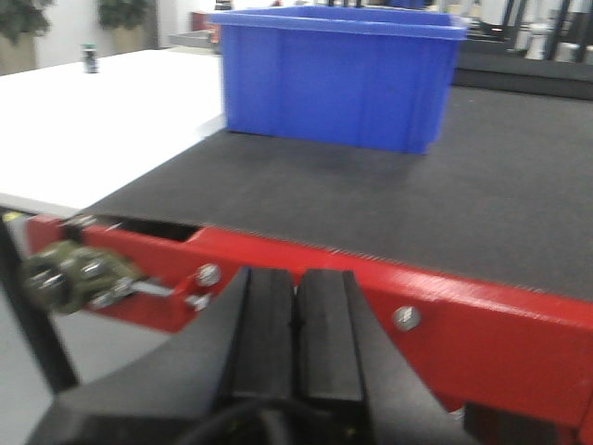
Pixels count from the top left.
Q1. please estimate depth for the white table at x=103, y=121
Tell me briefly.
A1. Around 809 millimeters.

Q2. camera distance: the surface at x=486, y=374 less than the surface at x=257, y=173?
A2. Yes.

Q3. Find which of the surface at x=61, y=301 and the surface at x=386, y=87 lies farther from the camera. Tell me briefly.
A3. It's the surface at x=386, y=87.

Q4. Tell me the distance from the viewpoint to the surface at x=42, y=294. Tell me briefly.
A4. Around 389 millimeters.

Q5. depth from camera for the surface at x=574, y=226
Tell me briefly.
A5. Depth: 479 millimeters.

